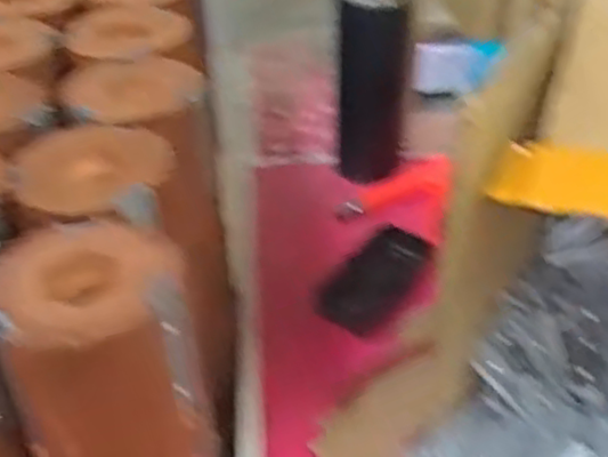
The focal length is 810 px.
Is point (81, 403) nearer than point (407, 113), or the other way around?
point (81, 403)

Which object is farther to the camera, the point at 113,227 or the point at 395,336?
the point at 395,336

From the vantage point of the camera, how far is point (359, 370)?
598 millimetres

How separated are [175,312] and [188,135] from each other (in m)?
0.151

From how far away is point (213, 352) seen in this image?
1.649 feet

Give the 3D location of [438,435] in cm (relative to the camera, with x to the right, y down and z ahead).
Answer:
(8.6, 13.2, 51.8)

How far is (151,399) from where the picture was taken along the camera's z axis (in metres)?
0.343

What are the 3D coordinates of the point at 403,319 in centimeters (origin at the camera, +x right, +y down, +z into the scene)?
(7.7, 7.0, 63.0)

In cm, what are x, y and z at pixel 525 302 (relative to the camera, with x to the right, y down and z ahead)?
(14.5, 4.8, 52.6)

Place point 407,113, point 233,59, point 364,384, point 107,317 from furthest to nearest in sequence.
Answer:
point 233,59, point 407,113, point 364,384, point 107,317

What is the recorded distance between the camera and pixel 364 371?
59.7 centimetres

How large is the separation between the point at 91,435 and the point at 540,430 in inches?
11.49

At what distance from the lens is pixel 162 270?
1.143 feet

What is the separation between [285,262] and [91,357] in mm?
332

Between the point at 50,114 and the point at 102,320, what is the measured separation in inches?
7.13

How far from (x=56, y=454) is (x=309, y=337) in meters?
0.281

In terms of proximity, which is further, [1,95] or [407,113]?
[407,113]

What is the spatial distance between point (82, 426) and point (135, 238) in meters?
0.080

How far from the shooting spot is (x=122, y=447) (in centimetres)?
35.5

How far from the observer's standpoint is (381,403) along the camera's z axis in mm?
553

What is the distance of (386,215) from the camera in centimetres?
73.4

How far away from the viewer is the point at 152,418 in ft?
1.147

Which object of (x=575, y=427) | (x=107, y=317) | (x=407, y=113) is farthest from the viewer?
(x=407, y=113)
